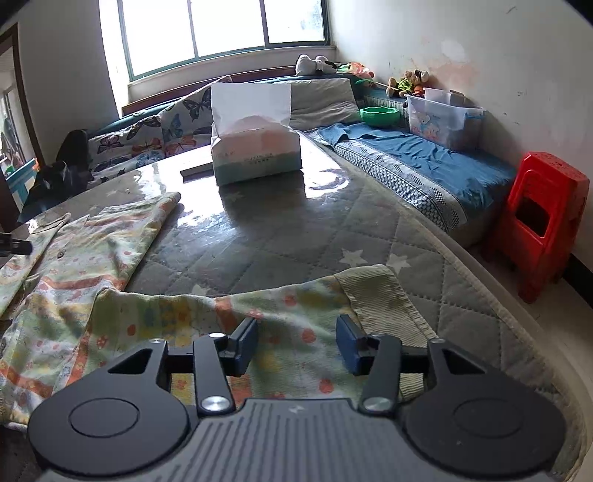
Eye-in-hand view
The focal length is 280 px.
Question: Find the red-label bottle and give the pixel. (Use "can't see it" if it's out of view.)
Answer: can't see it

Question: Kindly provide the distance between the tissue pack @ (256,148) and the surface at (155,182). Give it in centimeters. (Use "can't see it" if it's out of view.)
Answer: About 21.0 cm.

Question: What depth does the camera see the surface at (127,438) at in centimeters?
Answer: 4.0 cm, roughly.

